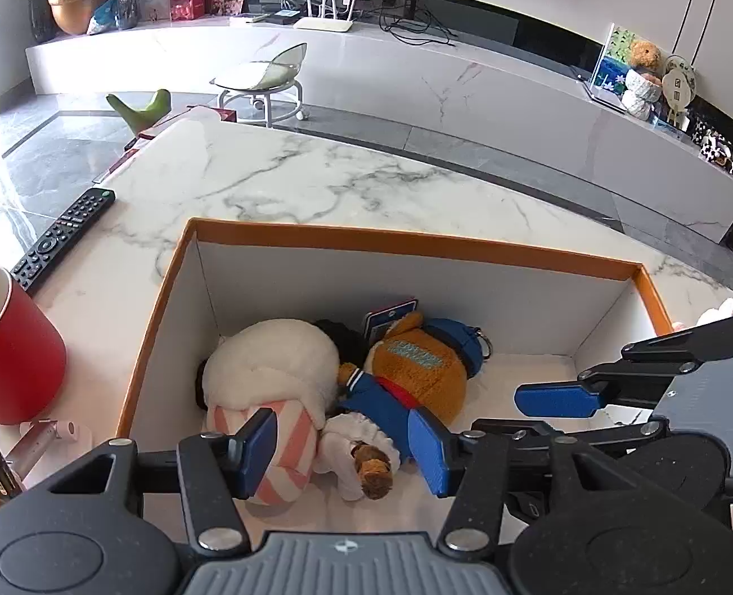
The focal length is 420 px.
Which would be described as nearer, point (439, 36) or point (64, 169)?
point (64, 169)

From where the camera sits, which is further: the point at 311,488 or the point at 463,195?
the point at 463,195

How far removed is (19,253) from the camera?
878 millimetres

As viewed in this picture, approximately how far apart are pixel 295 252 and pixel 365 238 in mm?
40

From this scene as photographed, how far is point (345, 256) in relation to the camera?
0.238 metres

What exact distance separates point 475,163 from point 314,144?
3.125 ft

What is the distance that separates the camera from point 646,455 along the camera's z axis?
3.94 inches

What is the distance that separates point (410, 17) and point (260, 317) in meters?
1.552

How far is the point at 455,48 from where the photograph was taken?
1.271 meters

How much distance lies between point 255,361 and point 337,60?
54.42 inches

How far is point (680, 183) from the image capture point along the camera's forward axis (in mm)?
1224

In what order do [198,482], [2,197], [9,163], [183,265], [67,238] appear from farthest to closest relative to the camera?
[9,163] → [2,197] → [67,238] → [183,265] → [198,482]

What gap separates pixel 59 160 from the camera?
45.69 inches

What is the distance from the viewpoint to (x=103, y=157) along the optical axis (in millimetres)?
1178

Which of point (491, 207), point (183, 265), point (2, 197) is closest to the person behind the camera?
point (183, 265)

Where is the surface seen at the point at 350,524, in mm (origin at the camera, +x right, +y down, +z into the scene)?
(-9, 136, 226)

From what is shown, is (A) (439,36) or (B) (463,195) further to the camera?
(A) (439,36)

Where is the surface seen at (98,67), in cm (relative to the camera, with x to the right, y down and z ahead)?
(-120.6, -108.4, 142.4)

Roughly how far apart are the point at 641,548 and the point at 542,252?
0.690 feet

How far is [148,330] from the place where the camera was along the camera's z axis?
168mm

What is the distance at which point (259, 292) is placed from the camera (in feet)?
0.844

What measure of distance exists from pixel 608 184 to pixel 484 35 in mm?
731

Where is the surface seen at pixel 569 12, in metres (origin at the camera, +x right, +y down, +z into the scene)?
(0.752, -1.051, 1.141)
